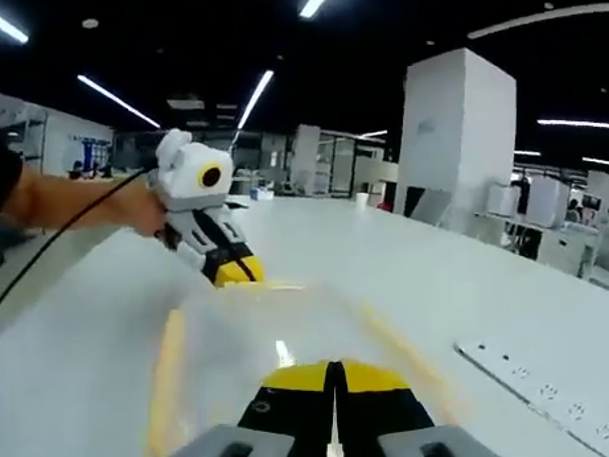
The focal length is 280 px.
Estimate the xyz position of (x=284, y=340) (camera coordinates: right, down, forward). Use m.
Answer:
(-0.024, 0.122, 0.290)

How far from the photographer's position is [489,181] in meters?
2.632

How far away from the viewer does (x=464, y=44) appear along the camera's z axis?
233.1 centimetres

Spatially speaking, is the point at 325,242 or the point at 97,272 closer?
the point at 97,272

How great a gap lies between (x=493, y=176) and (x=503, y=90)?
1.195m

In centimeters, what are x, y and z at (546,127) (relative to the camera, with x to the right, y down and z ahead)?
(448.8, -202.6, 353.3)

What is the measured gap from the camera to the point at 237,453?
0.050 m

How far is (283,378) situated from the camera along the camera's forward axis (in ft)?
0.299

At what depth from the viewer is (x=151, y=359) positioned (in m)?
0.226

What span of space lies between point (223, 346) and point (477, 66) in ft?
11.558

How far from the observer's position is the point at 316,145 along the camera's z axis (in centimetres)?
627.3

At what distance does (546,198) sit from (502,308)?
81.41 inches

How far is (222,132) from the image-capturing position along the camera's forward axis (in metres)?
6.185

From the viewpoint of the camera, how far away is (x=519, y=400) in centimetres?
16.5

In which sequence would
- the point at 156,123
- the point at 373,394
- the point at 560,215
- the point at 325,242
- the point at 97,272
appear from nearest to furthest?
the point at 373,394 → the point at 97,272 → the point at 325,242 → the point at 560,215 → the point at 156,123

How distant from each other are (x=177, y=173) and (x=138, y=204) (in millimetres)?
70

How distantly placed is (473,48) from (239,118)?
17.147ft

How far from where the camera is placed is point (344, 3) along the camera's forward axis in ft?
7.166

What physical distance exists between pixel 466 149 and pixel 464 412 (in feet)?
9.672

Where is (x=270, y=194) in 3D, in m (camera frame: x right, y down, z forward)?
(-0.204, -0.199, 1.636)

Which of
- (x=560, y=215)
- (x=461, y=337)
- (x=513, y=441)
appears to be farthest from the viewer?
(x=560, y=215)

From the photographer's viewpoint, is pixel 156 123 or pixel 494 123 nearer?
pixel 494 123

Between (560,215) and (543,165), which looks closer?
(560,215)
